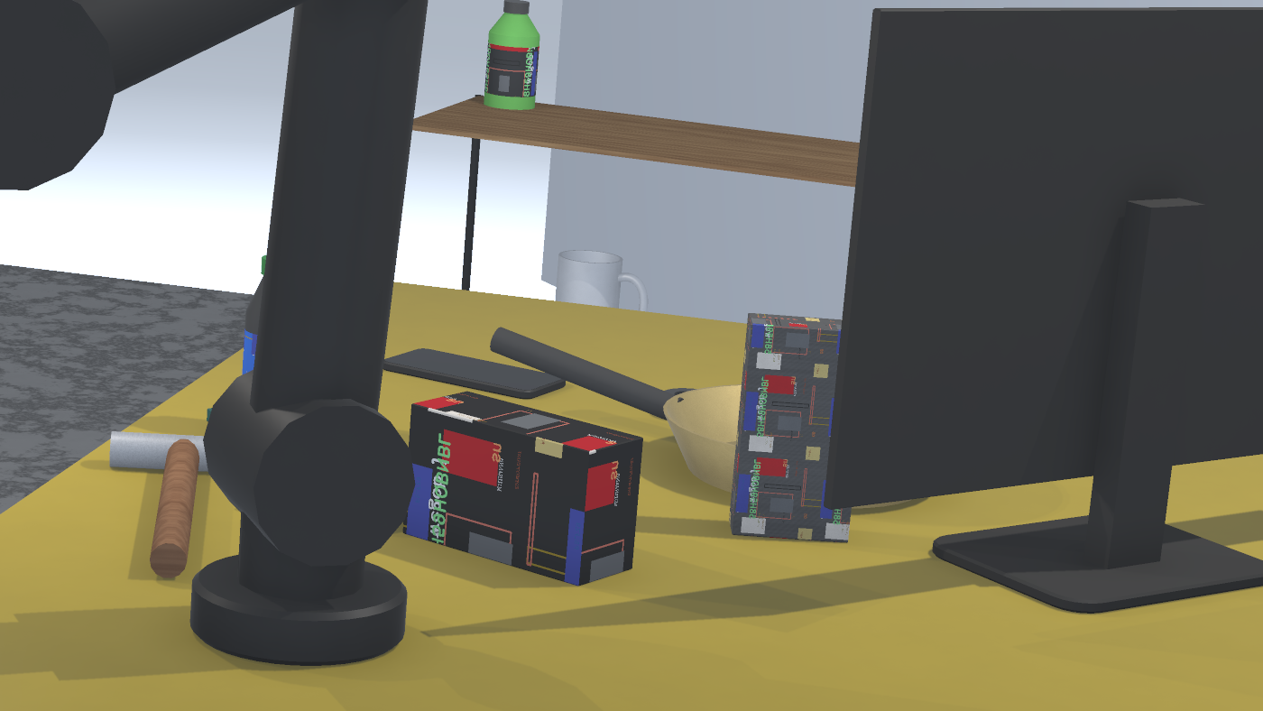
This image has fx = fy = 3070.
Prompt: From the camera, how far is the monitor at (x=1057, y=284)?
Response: Somewhere near 7.2 feet.

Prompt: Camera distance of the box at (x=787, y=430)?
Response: 7.5 feet, roughly.

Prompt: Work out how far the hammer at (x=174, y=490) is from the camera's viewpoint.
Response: 7.2 feet or so.

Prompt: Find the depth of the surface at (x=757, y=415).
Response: 7.5 feet, roughly.

